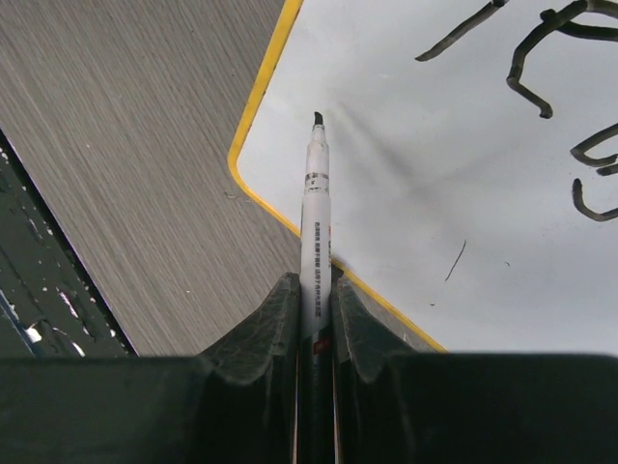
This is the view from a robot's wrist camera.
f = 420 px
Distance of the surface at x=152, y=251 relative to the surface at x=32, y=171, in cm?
9.5
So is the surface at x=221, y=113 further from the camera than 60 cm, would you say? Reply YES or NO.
NO
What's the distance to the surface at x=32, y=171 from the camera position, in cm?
28.5
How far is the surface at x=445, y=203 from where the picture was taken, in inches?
7.1
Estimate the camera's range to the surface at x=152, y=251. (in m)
0.287
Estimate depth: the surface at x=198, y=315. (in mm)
293
